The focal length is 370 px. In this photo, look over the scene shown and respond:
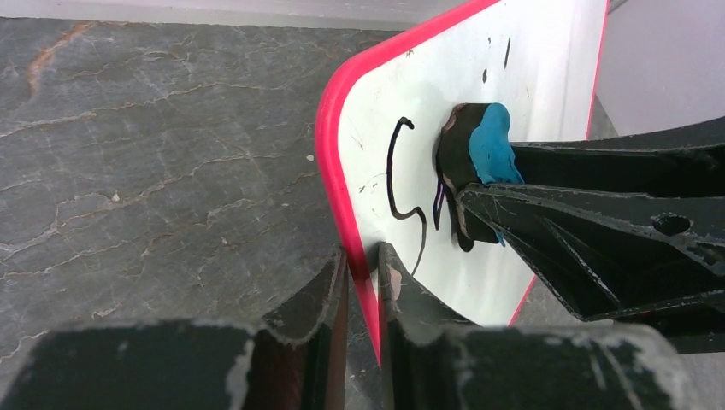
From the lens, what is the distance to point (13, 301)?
217mm

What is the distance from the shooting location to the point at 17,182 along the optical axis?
0.236 meters

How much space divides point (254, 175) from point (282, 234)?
0.056m

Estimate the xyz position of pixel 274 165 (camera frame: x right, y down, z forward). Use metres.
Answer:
(-0.084, -0.036, 0.328)

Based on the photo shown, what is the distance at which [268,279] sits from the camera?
11.52 inches

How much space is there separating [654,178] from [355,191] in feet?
0.395

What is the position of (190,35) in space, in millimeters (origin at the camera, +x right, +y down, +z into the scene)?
(-161, -154, 331)

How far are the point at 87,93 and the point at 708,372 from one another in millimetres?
865

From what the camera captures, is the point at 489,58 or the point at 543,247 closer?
the point at 543,247

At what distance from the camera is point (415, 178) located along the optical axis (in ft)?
0.517

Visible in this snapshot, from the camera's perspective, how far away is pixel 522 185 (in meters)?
0.154

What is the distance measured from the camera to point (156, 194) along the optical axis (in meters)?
0.273

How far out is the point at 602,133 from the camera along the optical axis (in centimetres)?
67.4

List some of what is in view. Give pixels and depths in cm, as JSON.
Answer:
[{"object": "black S-shaped stroke", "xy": [389, 178], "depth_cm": 14.2}, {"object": "eraser", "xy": [487, 149], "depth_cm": 15.8}]

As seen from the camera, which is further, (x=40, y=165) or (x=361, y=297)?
(x=40, y=165)

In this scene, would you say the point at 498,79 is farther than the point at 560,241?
Yes

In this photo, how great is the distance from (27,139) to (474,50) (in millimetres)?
290

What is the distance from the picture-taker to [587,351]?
33mm
